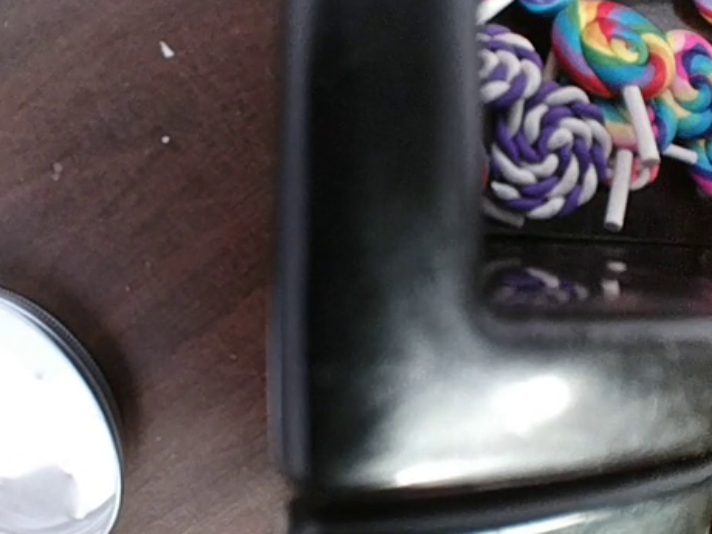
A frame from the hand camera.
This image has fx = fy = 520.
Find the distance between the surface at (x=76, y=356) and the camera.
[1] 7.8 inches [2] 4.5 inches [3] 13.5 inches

[2] 4.5 inches

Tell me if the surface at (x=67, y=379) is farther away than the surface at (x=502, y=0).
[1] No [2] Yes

[2] Yes

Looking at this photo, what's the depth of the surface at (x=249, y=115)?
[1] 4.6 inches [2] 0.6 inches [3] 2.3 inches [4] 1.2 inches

[1] 4.6 inches

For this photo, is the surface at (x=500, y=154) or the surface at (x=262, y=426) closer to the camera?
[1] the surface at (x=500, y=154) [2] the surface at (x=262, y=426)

[1] the surface at (x=500, y=154)

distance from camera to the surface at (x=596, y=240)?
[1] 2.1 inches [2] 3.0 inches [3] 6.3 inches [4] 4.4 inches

[4] 4.4 inches

